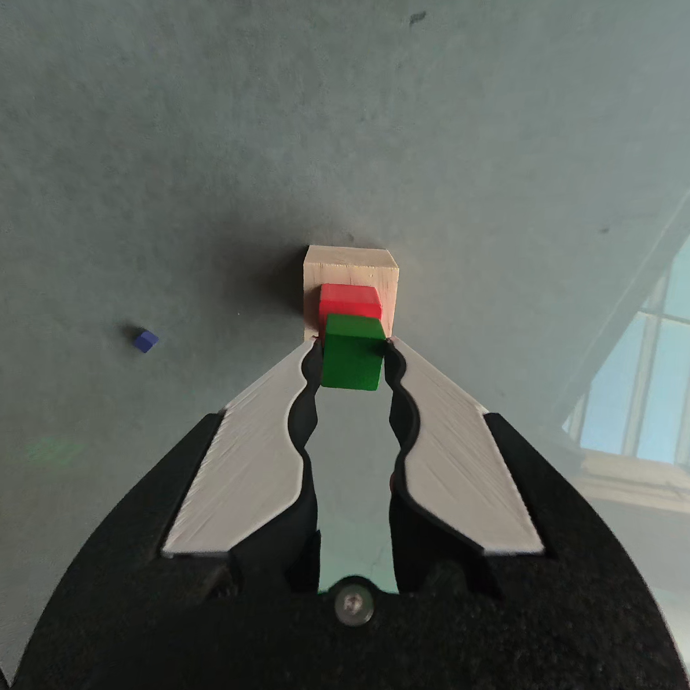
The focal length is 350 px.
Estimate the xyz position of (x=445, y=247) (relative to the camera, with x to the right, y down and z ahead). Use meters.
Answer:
(0.066, -0.062, 0.235)

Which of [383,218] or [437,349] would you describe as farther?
[437,349]

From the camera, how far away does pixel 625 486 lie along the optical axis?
0.331m

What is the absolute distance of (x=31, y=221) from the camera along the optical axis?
0.744ft

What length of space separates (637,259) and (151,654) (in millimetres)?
312

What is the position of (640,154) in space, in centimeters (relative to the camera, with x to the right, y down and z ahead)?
(17.5, -11.1, 21.3)

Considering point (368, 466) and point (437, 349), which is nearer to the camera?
point (437, 349)

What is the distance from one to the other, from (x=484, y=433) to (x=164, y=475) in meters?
0.074

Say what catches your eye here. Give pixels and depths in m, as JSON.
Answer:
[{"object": "green cube", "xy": [352, 353], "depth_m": 0.145}]

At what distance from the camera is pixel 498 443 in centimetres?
8.2

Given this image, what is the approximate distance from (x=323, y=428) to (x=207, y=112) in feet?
0.729

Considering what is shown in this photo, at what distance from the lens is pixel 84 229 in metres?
0.229

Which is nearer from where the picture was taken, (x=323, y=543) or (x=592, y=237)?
(x=592, y=237)

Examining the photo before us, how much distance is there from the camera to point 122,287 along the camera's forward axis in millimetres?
244

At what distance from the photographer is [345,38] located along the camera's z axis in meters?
0.193

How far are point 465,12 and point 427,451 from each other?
220 mm

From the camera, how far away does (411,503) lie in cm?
6.8

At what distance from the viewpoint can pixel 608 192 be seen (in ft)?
0.727
